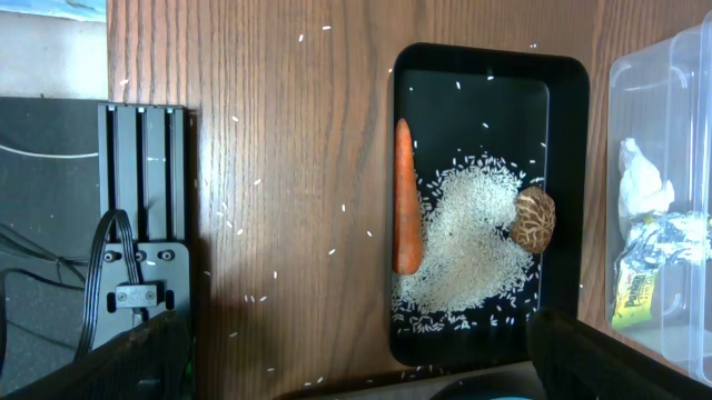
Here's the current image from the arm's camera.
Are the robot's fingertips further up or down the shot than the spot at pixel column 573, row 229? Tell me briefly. In the shot, the robot's fingertips appear further down.
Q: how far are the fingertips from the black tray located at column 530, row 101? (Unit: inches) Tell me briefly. It's 13.2 inches.
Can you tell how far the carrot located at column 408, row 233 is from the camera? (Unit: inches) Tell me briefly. Somewhere near 12.2 inches.
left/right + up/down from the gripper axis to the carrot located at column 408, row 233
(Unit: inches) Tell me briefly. It's 1.7 inches right and 3.5 inches down.
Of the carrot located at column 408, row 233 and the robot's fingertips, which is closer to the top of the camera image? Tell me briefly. The carrot located at column 408, row 233 is closer to the top edge than the robot's fingertips.
